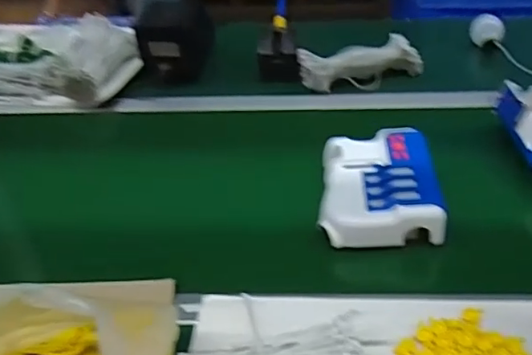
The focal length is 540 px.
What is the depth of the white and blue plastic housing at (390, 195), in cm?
68.2
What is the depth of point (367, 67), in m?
0.92
